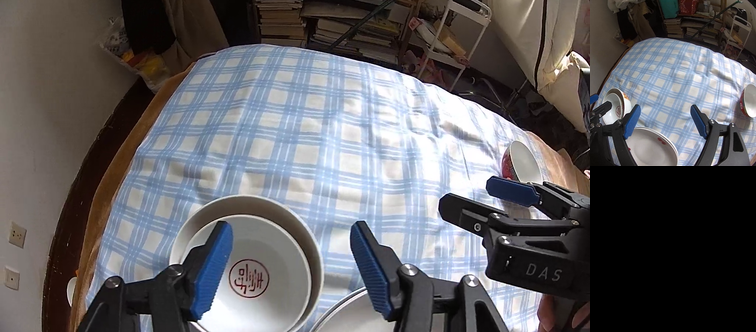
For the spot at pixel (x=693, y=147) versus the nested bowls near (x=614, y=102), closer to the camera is the spot at pixel (x=693, y=147).
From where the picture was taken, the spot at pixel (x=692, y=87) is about 239 millimetres away.
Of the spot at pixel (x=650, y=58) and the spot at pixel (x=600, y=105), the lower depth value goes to the spot at pixel (x=600, y=105).
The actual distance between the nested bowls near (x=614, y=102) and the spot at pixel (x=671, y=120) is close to 210 millimetres.
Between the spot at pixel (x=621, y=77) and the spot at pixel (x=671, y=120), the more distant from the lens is the spot at pixel (x=621, y=77).
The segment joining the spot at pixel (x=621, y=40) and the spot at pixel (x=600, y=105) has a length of 1041 millimetres.
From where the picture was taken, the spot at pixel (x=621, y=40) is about 761 millimetres away.
